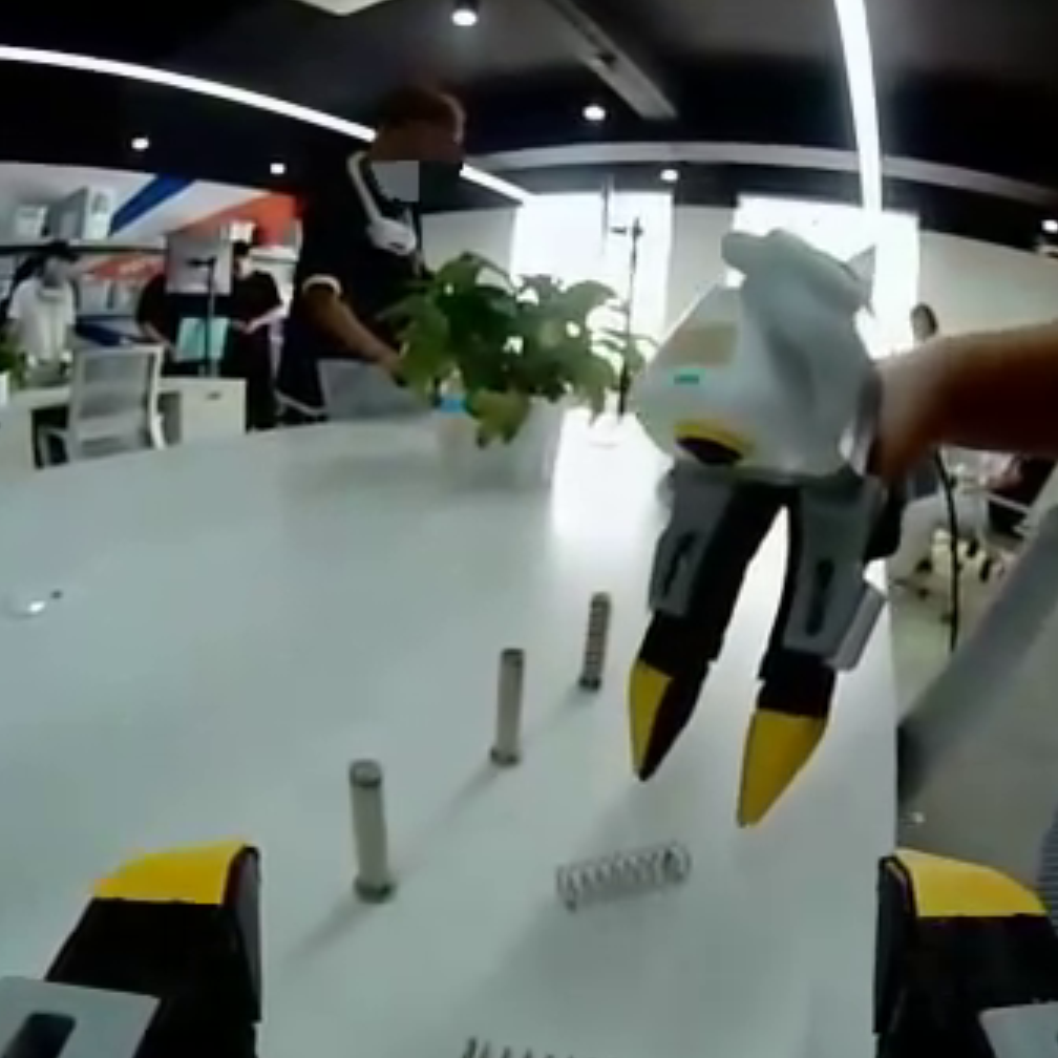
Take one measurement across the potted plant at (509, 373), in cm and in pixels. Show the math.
Actual span ≈ 29.9 cm
Edges: (402, 350), (605, 395)
Apparent span = √((605 - 402)² + (395 - 350)²) = 208 px
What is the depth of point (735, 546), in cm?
25.4
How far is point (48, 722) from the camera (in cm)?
27.0
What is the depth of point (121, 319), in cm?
338.5
